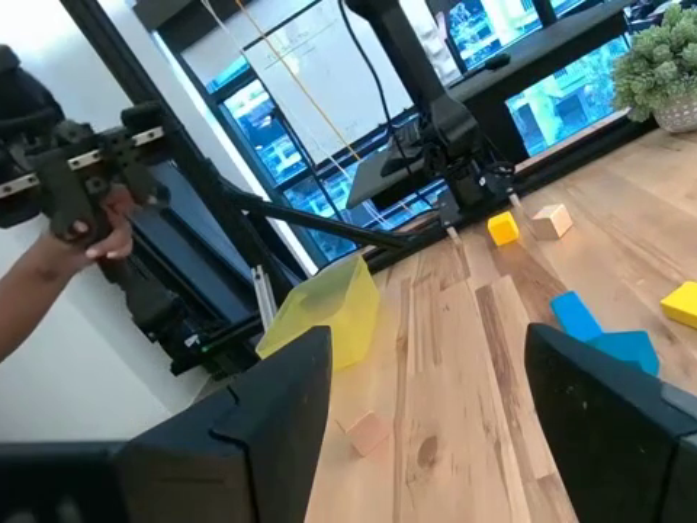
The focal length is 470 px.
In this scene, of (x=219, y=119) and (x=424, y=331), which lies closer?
(x=424, y=331)

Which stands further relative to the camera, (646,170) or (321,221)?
(321,221)

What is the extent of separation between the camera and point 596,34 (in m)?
0.98

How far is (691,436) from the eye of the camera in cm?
5.5

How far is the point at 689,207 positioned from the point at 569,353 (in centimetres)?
45.8

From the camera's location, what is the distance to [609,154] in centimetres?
66.0

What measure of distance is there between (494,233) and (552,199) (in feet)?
0.36

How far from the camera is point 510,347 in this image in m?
0.41

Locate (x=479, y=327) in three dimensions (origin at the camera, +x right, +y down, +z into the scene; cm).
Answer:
(13.2, 6.6, 46.3)

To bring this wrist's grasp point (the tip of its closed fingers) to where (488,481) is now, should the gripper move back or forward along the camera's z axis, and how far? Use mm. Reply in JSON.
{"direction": "forward", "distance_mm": 192}

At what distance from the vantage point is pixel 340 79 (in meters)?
3.33

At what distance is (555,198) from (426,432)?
40.9cm

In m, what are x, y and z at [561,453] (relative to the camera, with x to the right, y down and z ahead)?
(0.040, 0.037, 0.086)

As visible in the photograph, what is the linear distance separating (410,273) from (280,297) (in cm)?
24.3

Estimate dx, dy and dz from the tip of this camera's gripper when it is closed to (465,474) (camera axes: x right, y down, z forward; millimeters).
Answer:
(60, 127, 209)

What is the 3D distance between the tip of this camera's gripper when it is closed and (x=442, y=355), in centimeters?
36.7

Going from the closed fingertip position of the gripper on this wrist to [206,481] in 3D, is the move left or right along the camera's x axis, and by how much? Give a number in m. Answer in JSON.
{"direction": "left", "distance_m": 0.035}

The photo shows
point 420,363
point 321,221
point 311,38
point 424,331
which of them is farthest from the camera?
point 311,38

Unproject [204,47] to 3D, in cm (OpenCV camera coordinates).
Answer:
(-103.8, -155.2, 351.2)

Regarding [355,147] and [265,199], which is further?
[355,147]

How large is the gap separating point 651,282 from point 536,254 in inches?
6.36

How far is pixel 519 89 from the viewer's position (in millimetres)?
1020

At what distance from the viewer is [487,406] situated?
36.2cm

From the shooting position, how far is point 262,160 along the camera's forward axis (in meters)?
3.70

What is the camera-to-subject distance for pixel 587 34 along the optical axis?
977 millimetres

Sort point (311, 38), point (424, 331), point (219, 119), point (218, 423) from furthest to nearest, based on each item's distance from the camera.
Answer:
point (219, 119)
point (311, 38)
point (424, 331)
point (218, 423)

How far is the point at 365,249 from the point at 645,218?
477 mm
